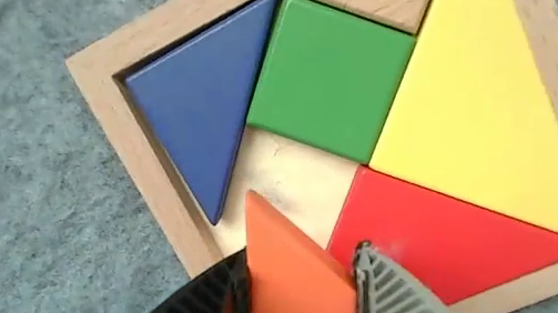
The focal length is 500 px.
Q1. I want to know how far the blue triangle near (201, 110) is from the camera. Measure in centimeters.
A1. 13.8 cm

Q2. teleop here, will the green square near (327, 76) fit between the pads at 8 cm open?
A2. yes

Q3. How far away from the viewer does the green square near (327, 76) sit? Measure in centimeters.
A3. 13.2 cm

